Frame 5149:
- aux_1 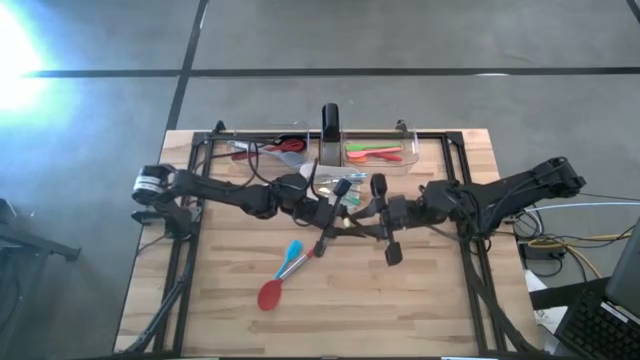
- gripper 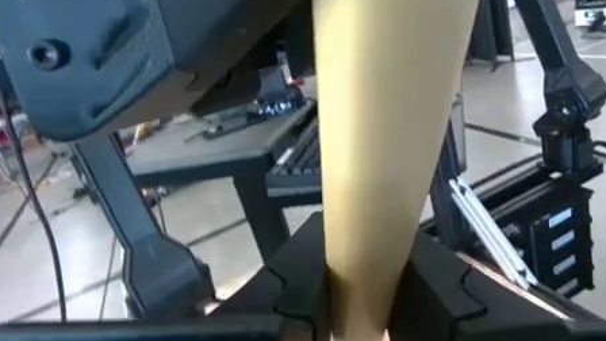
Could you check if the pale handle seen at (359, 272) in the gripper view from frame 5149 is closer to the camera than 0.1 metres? Yes.
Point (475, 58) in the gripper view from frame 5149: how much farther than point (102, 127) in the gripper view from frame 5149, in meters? About 4.18 metres.
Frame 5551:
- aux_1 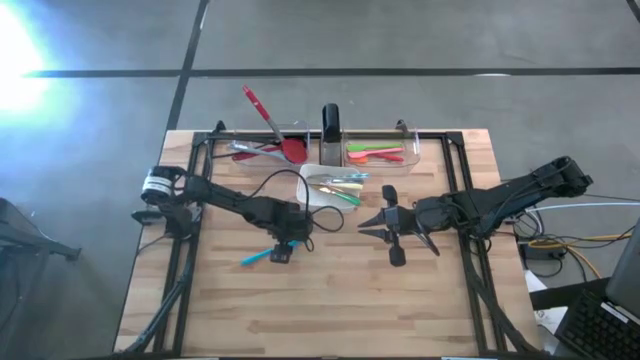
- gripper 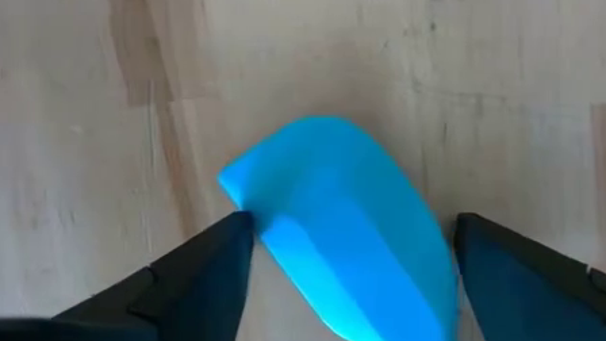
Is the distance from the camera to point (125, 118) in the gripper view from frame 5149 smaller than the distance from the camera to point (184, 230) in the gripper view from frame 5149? Yes.
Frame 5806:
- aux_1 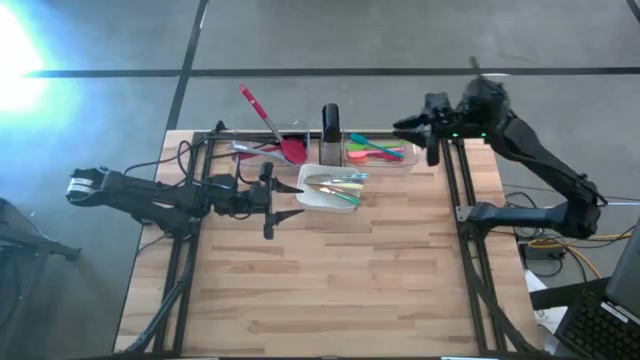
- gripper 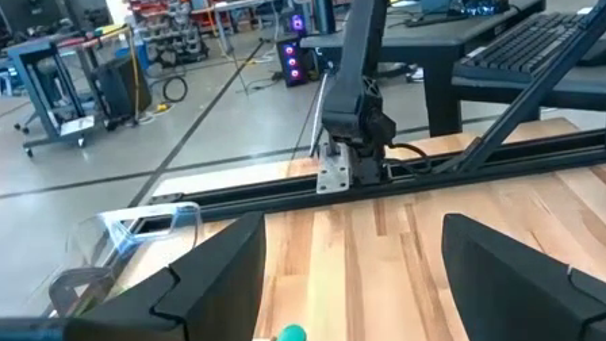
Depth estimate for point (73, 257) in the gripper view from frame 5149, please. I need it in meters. The depth is 2.95 metres.
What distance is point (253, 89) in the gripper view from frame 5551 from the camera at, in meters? The depth is 0.07 metres.
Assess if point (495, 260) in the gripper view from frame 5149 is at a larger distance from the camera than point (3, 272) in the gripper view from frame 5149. No.
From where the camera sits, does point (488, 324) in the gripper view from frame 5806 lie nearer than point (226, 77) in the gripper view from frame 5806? Yes.
